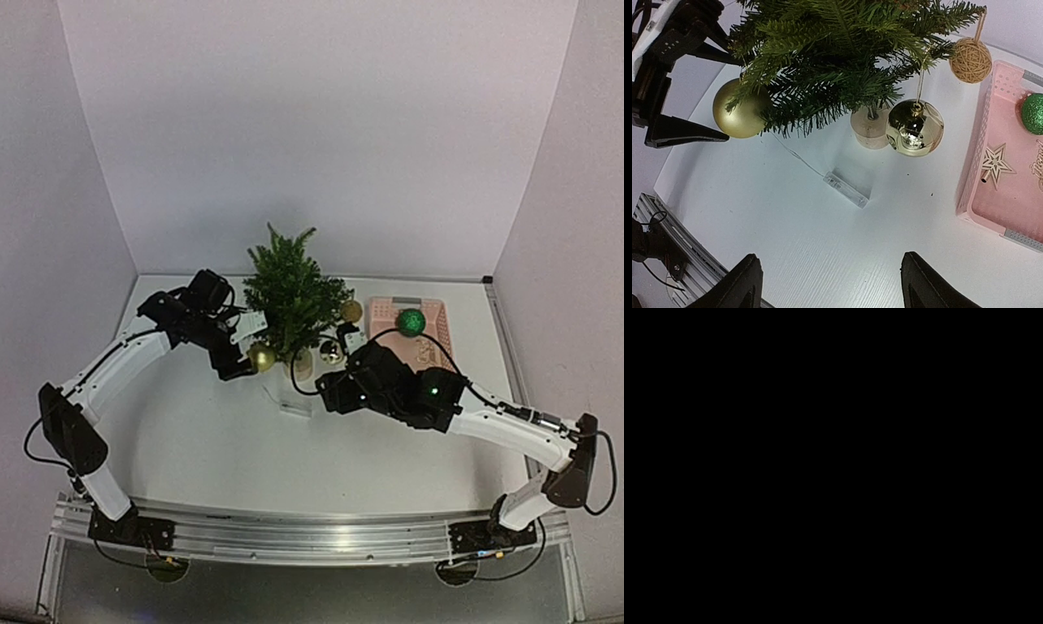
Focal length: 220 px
Prompt: Say whether the wicker ball @ column 970, row 59 is left of the gripper.
Response: No

Prompt: Say whether the wooden star @ column 993, row 162 is left of the gripper.
Response: No

Prompt: Say whether the shiny gold ball @ column 914, row 127 is left of the gripper.
Response: No

Prompt: Looking at the wrist camera feed, what's the up/down separation between the shiny gold ball @ column 914, row 127 and the gripper's pointing line?
Response: Up 0.026 m

Prompt: The wooden star @ column 993, row 162: how far in front of the fingers, along the direction the hand points?
Response: 0.211 m

Prompt: How far must the end effector move forward until its tips are level with the shiny gold ball @ column 914, row 127?
Response: 0.118 m

Prompt: Estimate how much forward motion is left before the fingertips draw even with the wicker ball @ column 970, row 59.
Response: 0.159 m

Prompt: Which vertical way does the arm shift, in its camera's picture, to aim straight at the wicker ball @ column 970, row 59?
Response: Up

